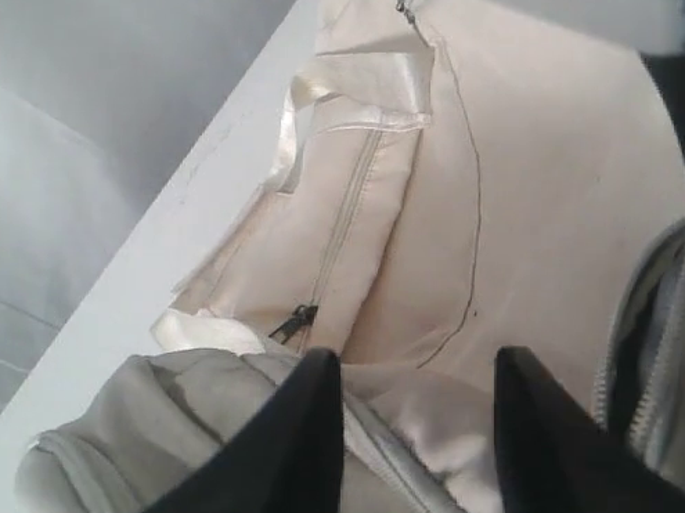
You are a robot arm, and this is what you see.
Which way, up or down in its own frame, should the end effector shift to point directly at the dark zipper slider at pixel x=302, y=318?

Down.

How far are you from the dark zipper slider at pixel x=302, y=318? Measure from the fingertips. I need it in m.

0.315 m.

